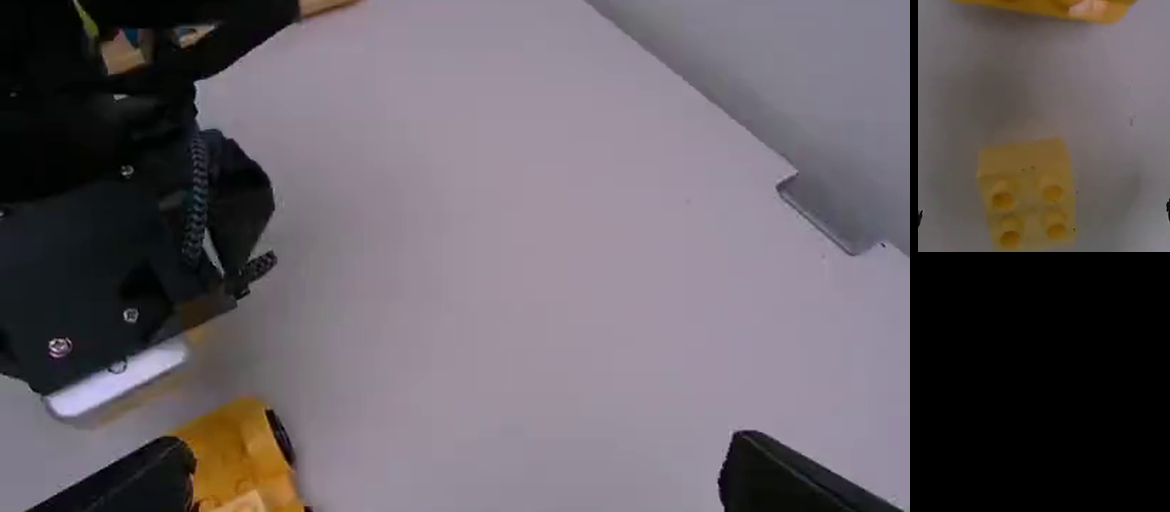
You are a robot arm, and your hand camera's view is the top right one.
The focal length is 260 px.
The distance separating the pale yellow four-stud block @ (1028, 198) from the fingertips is 10 mm.
